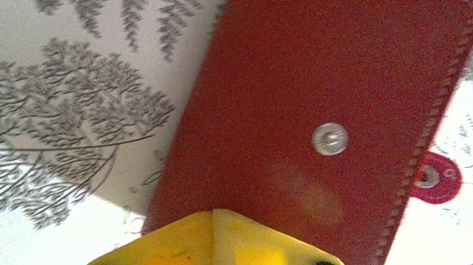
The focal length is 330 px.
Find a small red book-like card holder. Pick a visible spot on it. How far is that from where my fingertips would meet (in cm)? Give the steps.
Where the fingertips would meet: pixel (213, 227), depth ~ 9.4 cm
Small red book-like card holder: pixel (335, 59), depth ~ 9.4 cm
Ahead = object depth - fingertip depth = 9.4 - 9.4 = 0.0 cm
Right of the fingertips ~ 3.5 cm
Down from the fingertips ~ -4.8 cm
Total distance = sqrt(ahead**2 + right**2 + down**2) = sqrt(0.0**2 + 3.5**2 + (-4.8)**2) = 5.9 cm
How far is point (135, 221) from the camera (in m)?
0.119
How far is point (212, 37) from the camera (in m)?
0.111
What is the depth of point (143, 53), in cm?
11.2
